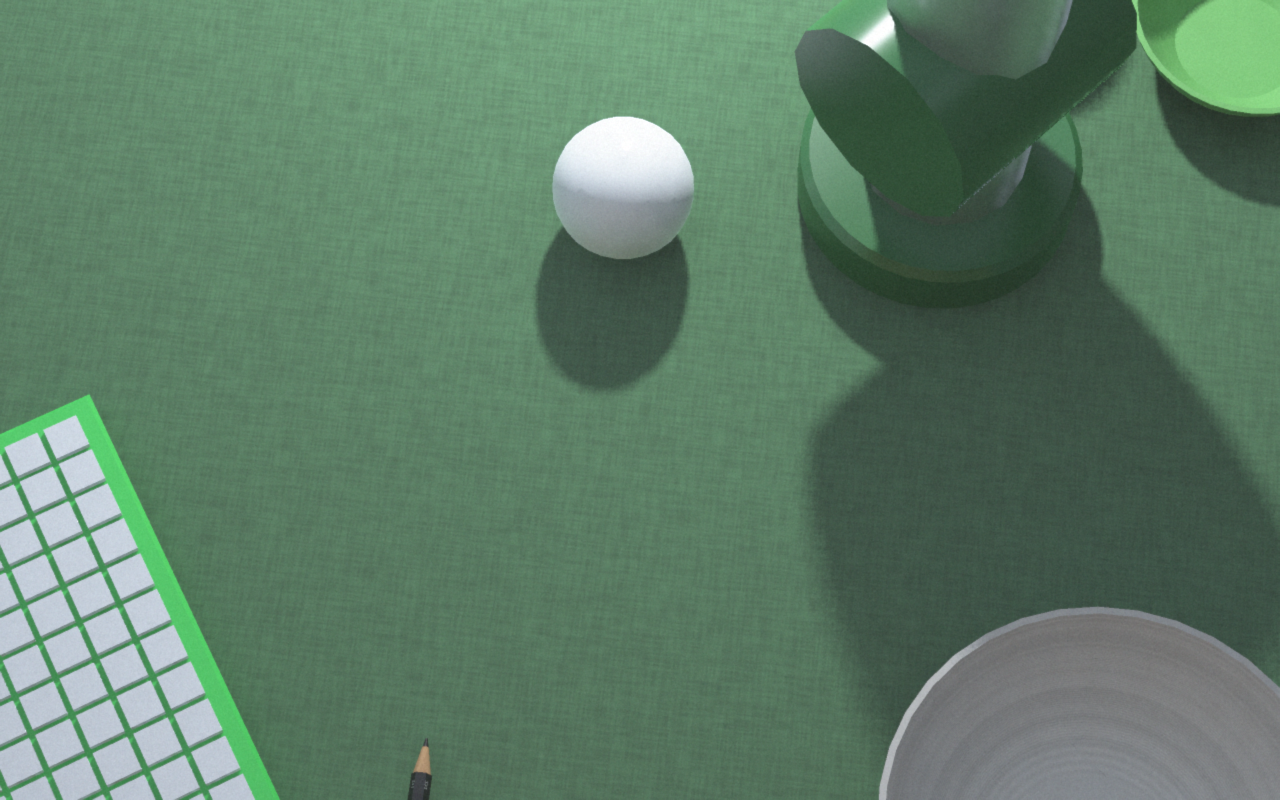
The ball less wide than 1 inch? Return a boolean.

false

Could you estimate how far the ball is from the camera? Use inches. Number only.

45.5

